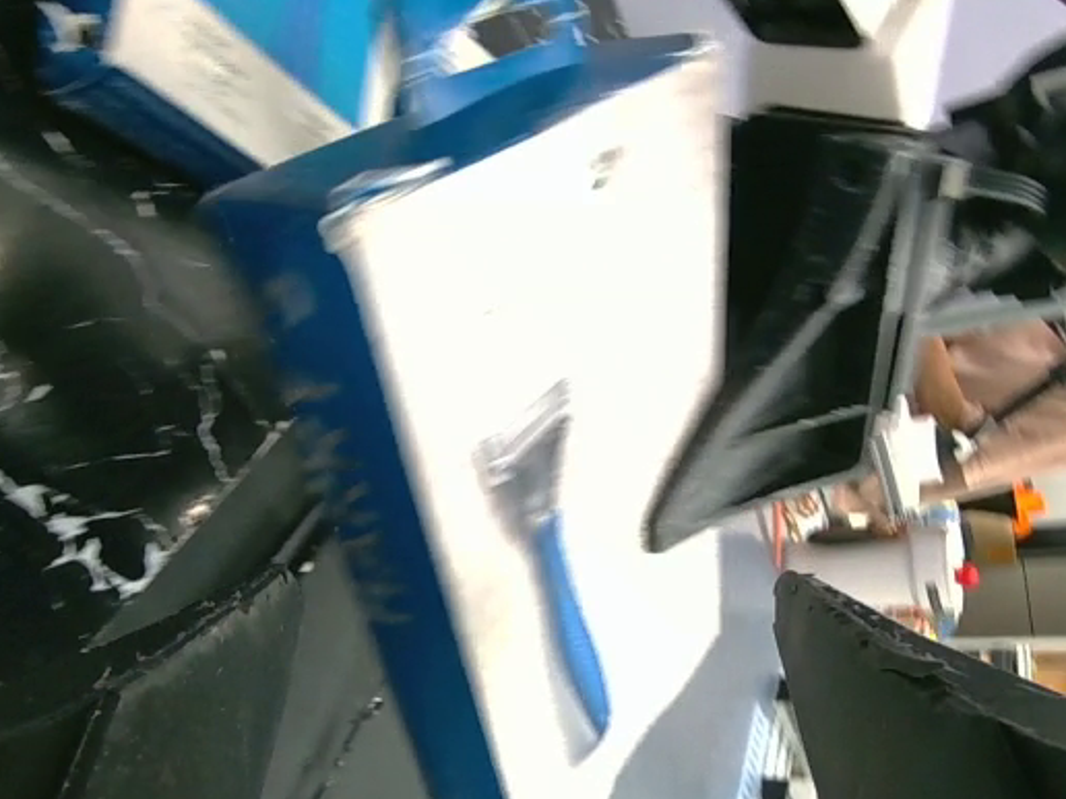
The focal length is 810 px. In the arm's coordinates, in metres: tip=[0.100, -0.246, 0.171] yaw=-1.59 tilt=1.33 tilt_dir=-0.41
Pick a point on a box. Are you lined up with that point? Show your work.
Box: at (488, 281)
Where the gripper would land if it went straight down: (476, 584)
Offset right in the image ≈ -0.028 m
Offset up in the image ≈ 0.046 m
Image right, in the arm's axes = (cos(yaw), sin(yaw)) = (cos(-1.59), sin(-1.59)) = (-0.019, -1.000)
Image up, in the arm's axes = (-sin(yaw), cos(yaw)) = (1.000, -0.019)
Move = offset right × image right + offset up × image up = -0.028 × (-0.019, -1.000) + 0.046 × (1.000, -0.019) = (0.047, 0.027) m
Goal = tip + move = (0.100, -0.246) + (0.047, 0.027) = (0.147, -0.219) m
Distance to move = √(0.047² + 0.027²) = 0.054 m
Lined up (within 0.02 m)? 0.054 ≥ 0.02, so no
